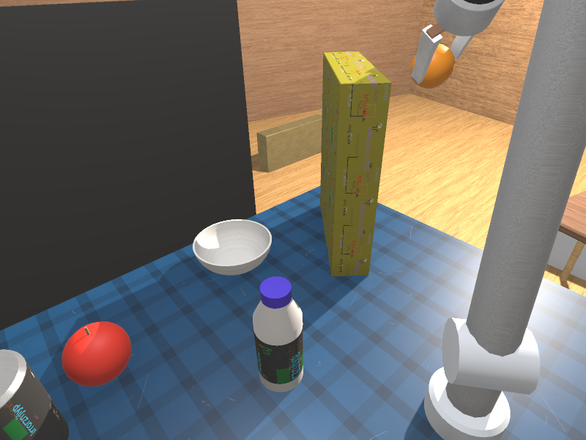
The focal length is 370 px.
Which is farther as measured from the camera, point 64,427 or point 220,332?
point 220,332

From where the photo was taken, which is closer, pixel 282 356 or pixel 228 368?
pixel 282 356

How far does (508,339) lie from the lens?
0.932 ft

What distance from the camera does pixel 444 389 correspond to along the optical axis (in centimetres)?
35.7

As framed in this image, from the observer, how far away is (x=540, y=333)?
0.45m

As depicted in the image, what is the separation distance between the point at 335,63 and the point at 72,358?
469mm

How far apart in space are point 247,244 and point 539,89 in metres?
0.46

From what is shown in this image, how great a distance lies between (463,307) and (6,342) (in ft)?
1.94

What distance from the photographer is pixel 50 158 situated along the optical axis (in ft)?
2.37

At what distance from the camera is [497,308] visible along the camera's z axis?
0.28 meters

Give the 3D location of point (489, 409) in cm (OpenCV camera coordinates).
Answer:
(17.8, 17.1, 33.0)

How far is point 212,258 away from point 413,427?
0.36 meters

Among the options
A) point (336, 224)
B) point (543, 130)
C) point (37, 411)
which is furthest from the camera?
point (336, 224)

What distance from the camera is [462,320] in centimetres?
31.9

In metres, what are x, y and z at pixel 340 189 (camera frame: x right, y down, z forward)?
(0.062, -0.039, 0.468)

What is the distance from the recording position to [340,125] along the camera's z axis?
1.385 feet

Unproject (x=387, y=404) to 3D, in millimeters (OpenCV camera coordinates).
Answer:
(99, 193, 382)

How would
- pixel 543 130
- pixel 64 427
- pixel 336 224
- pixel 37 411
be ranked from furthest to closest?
pixel 336 224, pixel 64 427, pixel 37 411, pixel 543 130

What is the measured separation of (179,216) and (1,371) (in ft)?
2.26

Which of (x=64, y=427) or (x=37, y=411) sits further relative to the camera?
(x=64, y=427)

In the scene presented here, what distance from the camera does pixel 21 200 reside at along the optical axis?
0.72 metres

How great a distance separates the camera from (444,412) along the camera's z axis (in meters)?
0.34

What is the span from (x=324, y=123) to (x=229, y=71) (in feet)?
1.43
